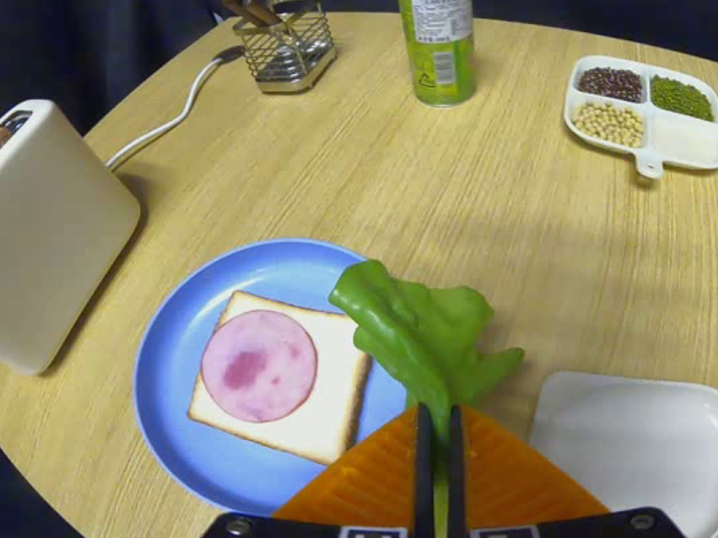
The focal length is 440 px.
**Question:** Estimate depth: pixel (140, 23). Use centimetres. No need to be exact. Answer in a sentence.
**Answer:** The camera sees pixel (140, 23) at a depth of 77 centimetres.

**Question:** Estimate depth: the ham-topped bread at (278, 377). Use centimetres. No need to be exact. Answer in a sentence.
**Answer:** The camera sees the ham-topped bread at (278, 377) at a depth of 25 centimetres.

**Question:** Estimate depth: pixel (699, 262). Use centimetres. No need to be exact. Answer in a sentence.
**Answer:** The camera sees pixel (699, 262) at a depth of 25 centimetres.

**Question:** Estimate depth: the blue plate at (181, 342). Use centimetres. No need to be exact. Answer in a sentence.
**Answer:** The camera sees the blue plate at (181, 342) at a depth of 30 centimetres.

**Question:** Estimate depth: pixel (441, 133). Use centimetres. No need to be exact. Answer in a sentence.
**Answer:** The camera sees pixel (441, 133) at a depth of 38 centimetres.

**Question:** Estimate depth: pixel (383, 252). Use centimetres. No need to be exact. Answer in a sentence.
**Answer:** The camera sees pixel (383, 252) at a depth of 32 centimetres.

